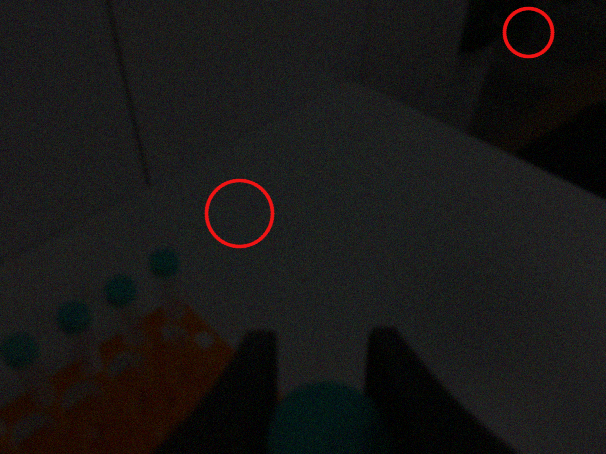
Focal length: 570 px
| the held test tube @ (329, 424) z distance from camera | 10 cm |
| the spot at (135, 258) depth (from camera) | 58 cm |
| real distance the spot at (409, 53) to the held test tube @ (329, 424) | 92 cm |
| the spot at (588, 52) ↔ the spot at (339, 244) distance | 217 cm |
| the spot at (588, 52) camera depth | 232 cm |
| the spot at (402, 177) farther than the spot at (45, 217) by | 11 cm |
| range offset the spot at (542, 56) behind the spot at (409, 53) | 131 cm |
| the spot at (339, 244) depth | 60 cm |
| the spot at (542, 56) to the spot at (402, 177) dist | 186 cm |
